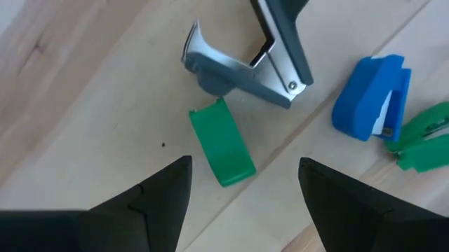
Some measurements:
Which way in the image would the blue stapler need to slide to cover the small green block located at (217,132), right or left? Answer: Left.
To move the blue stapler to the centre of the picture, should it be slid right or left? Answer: Left.
